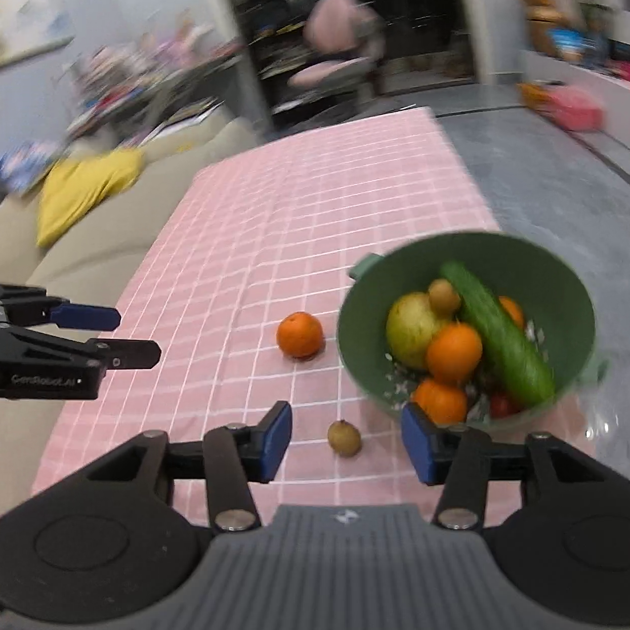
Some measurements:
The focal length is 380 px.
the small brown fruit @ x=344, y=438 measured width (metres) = 0.032
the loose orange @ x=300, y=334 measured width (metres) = 0.049
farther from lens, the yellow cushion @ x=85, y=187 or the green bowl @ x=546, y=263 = yellow cushion
